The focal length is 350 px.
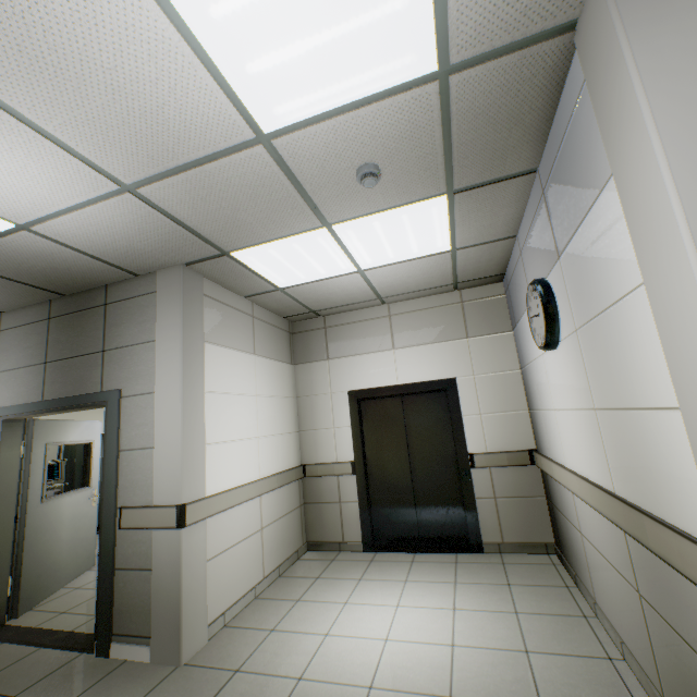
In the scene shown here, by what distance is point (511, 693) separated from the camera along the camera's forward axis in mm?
2092

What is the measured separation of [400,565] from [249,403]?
2.56m

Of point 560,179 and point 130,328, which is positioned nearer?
point 560,179

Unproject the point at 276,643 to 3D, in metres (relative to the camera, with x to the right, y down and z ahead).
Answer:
(-0.58, 2.37, 2.81)

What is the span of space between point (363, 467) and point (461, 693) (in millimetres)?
2702

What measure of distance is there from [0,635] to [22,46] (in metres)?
4.79

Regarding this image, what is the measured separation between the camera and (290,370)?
519 cm

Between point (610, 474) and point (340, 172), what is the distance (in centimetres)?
249

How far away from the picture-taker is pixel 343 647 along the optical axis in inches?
105

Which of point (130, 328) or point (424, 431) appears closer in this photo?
point (130, 328)

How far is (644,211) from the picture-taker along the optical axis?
1.28 metres

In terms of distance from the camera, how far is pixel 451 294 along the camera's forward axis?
4.80 m

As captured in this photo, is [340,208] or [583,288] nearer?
[583,288]

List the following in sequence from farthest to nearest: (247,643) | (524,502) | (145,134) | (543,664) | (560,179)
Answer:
1. (524,502)
2. (247,643)
3. (543,664)
4. (560,179)
5. (145,134)

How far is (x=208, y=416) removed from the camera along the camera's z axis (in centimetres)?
338

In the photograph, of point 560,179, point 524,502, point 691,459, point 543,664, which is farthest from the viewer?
point 524,502

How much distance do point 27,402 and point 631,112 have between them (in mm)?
5216

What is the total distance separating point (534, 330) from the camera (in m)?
3.04

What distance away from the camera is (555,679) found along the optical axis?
2.17m

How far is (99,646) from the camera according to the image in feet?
9.44

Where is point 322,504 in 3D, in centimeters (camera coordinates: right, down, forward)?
(-36, 218, 486)

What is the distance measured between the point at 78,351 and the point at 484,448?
184 inches

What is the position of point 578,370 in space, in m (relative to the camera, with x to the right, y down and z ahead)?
(1.52, 0.15, 2.30)
